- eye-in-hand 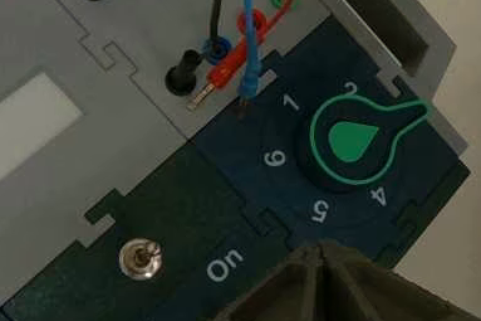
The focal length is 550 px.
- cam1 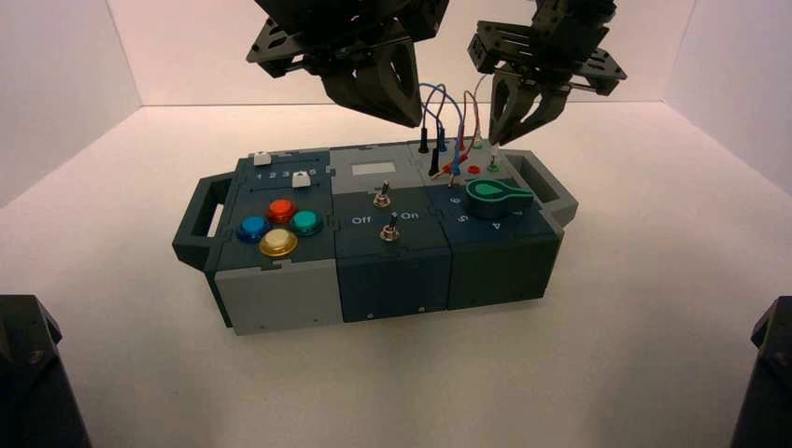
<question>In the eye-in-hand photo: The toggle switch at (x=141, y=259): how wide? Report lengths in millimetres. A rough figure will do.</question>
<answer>17 mm</answer>
